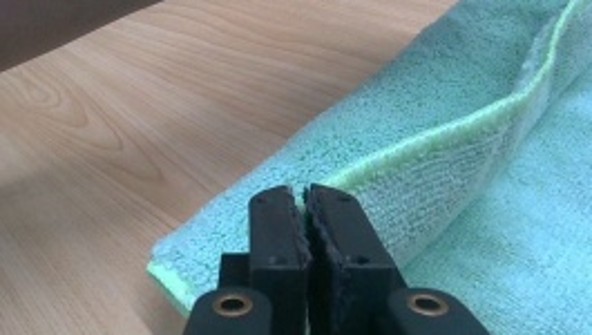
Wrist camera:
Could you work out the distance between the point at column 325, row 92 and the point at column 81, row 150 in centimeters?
approximately 13.3 cm

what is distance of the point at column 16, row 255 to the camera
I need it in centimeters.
approximately 20.2 cm

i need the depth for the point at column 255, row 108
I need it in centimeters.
approximately 25.8 cm

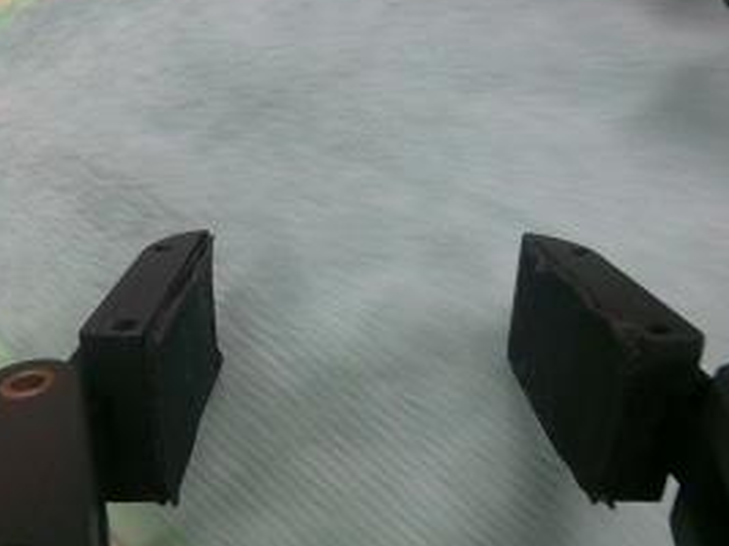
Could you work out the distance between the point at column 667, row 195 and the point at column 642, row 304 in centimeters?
approximately 9.2 cm

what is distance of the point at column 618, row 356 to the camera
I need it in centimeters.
approximately 6.8 cm

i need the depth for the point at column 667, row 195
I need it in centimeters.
approximately 15.2 cm

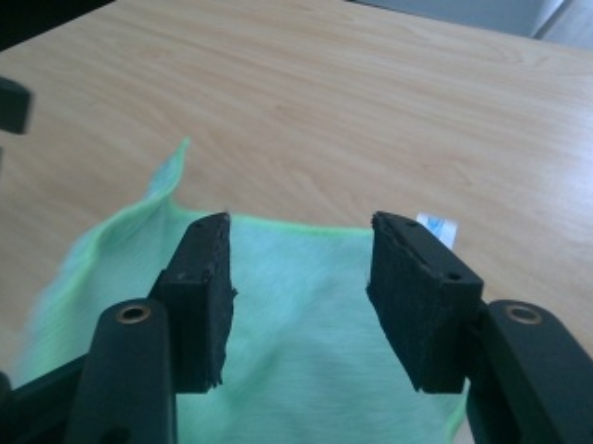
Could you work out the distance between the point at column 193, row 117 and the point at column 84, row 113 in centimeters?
approximately 9.7 cm

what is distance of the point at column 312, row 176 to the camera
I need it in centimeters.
approximately 26.8 cm

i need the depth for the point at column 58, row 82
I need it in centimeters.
approximately 36.3 cm

